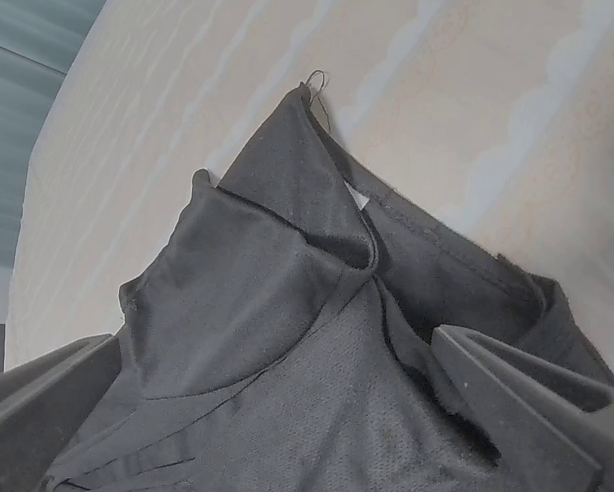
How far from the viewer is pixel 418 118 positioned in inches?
5.78

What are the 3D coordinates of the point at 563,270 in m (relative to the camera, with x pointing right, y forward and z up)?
(0.088, 0.106, -0.012)

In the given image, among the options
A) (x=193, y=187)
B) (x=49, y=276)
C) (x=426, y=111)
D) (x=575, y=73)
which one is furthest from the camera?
(x=49, y=276)

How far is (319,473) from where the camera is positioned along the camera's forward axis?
0.132 meters

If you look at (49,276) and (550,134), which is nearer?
(550,134)

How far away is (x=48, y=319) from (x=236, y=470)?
1.753ft

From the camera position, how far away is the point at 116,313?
318 millimetres

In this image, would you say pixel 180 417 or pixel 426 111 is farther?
pixel 180 417

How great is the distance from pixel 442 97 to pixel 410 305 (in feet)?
0.297

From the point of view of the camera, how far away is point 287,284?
0.544ft

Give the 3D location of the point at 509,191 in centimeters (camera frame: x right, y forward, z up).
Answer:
(7.7, 12.1, 1.7)

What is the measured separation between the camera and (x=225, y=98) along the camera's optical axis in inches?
9.71

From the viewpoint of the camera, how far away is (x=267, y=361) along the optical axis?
0.571ft

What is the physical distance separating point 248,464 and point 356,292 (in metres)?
0.103

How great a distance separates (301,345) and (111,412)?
0.238 m

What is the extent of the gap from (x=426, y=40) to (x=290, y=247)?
12.4cm

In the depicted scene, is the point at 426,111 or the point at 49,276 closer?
the point at 426,111

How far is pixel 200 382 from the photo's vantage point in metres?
0.200

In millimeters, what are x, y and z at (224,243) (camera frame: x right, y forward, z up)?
(-50, 208, 1)

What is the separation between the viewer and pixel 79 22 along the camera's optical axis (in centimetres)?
104.7

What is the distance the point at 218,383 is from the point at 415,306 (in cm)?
12.0

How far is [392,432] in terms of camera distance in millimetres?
115

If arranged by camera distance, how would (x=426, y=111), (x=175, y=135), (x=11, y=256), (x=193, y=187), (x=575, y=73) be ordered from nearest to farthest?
1. (x=575, y=73)
2. (x=426, y=111)
3. (x=193, y=187)
4. (x=175, y=135)
5. (x=11, y=256)
